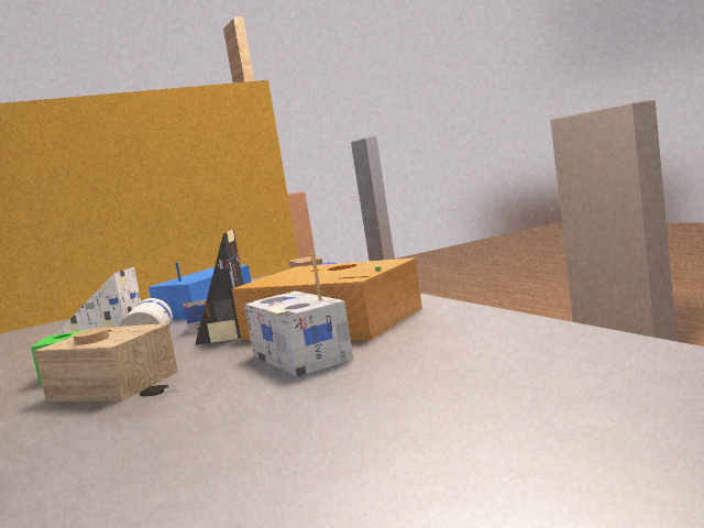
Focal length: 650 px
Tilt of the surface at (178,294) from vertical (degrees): 0
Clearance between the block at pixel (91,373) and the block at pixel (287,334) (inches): 3.7
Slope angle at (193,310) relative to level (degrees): 90
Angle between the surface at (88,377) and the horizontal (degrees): 90
